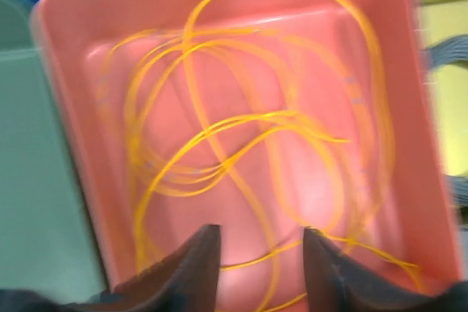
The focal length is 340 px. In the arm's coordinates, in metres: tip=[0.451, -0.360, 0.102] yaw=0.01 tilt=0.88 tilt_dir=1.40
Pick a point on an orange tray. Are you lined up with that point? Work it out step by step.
Orange tray: pixel (81, 19)
Where the gripper would land if lowered vertically: (237, 218)
Error right in the picture ≈ -0.081 m
Error up in the picture ≈ 0.102 m
Picture right, in the arm's axes = (cos(yaw), sin(yaw)) = (cos(0.01), sin(0.01)) = (1.000, 0.010)
Picture up, in the arm's axes = (-sin(yaw), cos(yaw)) = (-0.010, 1.000)
Move = error right × picture right + error up × picture up = -0.081 × (1.000, 0.010) + 0.102 × (-0.010, 1.000) = (-0.082, 0.101) m
Goal = tip + move = (0.451, -0.360) + (-0.082, 0.101) = (0.369, -0.259) m
Length of the move = √((-0.082)² + 0.101²) = 0.130 m
Lined up (within 0.02 m)? 0.130 ≥ 0.02, so no
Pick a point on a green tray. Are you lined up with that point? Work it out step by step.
Green tray: pixel (41, 243)
Where the gripper would land if lowered vertically: (237, 218)
Error right in the picture ≈ -0.117 m
Error up in the picture ≈ -0.013 m
Picture right, in the arm's axes = (cos(yaw), sin(yaw)) = (cos(0.01), sin(0.01)) = (1.000, 0.010)
Picture up, in the arm's axes = (-sin(yaw), cos(yaw)) = (-0.010, 1.000)
Move = error right × picture right + error up × picture up = -0.117 × (1.000, 0.010) + (-0.013) × (-0.010, 1.000) = (-0.117, -0.014) m
Goal = tip + move = (0.451, -0.360) + (-0.117, -0.014) = (0.334, -0.374) m
Length of the move = √((-0.117)² + (-0.014)²) = 0.118 m
Lined up (within 0.02 m)? 0.118 ≥ 0.02, so no
